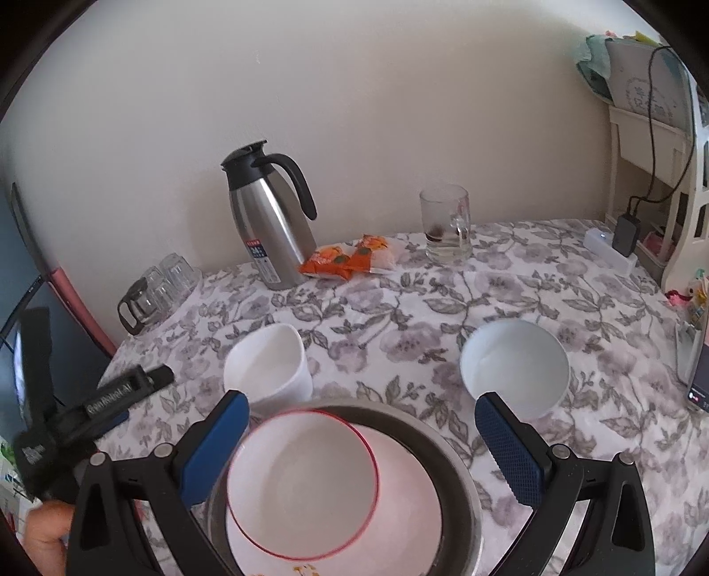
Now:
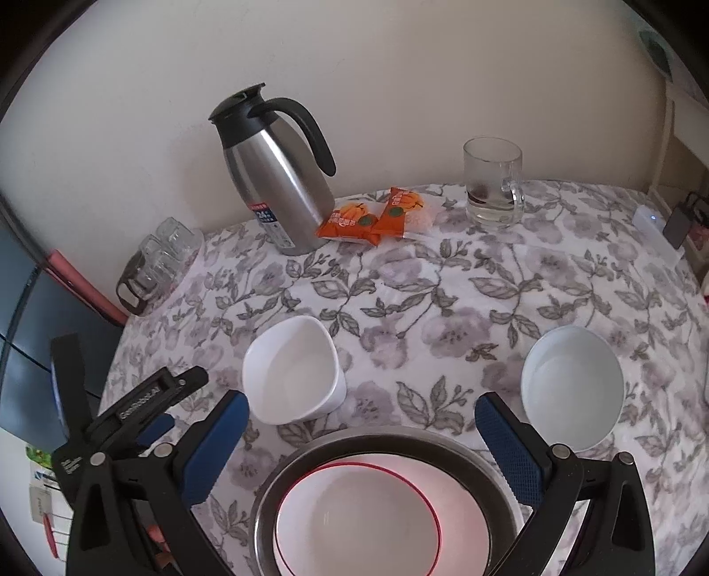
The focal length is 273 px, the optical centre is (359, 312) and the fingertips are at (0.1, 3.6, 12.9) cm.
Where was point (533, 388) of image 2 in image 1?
[477, 376]
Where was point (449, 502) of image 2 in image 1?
[398, 469]
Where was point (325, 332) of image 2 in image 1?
[296, 333]
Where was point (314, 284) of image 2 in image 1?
[293, 310]
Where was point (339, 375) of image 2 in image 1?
[306, 371]
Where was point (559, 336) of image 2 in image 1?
[498, 329]
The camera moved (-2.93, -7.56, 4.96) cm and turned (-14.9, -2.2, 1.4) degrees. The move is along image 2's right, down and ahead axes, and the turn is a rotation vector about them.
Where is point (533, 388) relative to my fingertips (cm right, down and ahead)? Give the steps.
In image 1: (477, 376)
Lens distortion: too large to triangulate
Estimated depth ≈ 20.8 cm
Right of the camera ≈ 16.1 cm
Down from the camera ≈ 7.0 cm
From the fingertips = (right, down, depth) − fingertips = (16.1, 7.0, 20.8) − (0.1, 3.6, 12.9) = (16.0, 3.4, 7.9) cm
Between the fingers? no
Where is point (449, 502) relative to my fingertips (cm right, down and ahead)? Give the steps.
In image 1: (398, 469)
Lens distortion: too large to triangulate
Estimated depth ≈ 16.3 cm
Right of the camera ≈ 6.9 cm
Down from the camera ≈ 14.5 cm
From the fingertips = (right, down, depth) − fingertips = (6.9, 14.5, 16.3) − (0.1, 3.6, 12.9) = (6.8, 10.9, 3.4) cm
Between the fingers? no
